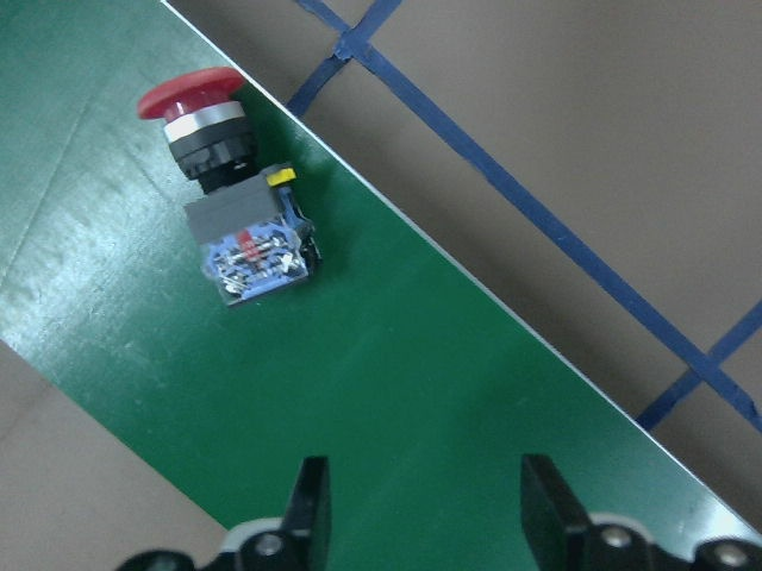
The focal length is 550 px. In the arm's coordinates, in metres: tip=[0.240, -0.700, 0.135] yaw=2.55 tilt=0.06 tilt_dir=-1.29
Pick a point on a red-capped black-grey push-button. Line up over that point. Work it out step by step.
Red-capped black-grey push-button: pixel (239, 209)
Where the gripper would land: (420, 415)
Offset right in the picture ≈ -0.063 m
Offset up in the picture ≈ 0.083 m
Picture right, in the arm's axes = (cos(yaw), sin(yaw)) = (cos(2.55), sin(2.55)) = (-0.830, 0.558)
Picture up, in the arm's axes = (-sin(yaw), cos(yaw)) = (-0.558, -0.830)
Move = offset right · picture right + offset up · picture up = -0.063 · (-0.830, 0.558) + 0.083 · (-0.558, -0.830) = (0.006, -0.104) m
Target = tip + move = (0.240, -0.700) + (0.006, -0.104) = (0.246, -0.804) m
Distance to move = √(0.006² + (-0.104)²) = 0.104 m
Lined up before the move (within 0.02 m)? 0.104 ≥ 0.02, so no
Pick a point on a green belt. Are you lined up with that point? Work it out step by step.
Green belt: pixel (393, 381)
Where the gripper would land: (420, 415)
Offset right in the picture ≈ -0.011 m
Offset up in the picture ≈ 0.014 m
Picture right, in the arm's axes = (cos(yaw), sin(yaw)) = (cos(2.55), sin(2.55)) = (-0.830, 0.558)
Picture up, in the arm's axes = (-sin(yaw), cos(yaw)) = (-0.558, -0.830)
Move = offset right · picture right + offset up · picture up = -0.011 · (-0.830, 0.558) + 0.014 · (-0.558, -0.830) = (0.001, -0.018) m
Target = tip + move = (0.240, -0.700) + (0.001, -0.018) = (0.241, -0.718) m
Distance to move = √(0.001² + (-0.018)²) = 0.018 m
Lined up (within 0.02 m)? 0.018 < 0.02, so yes
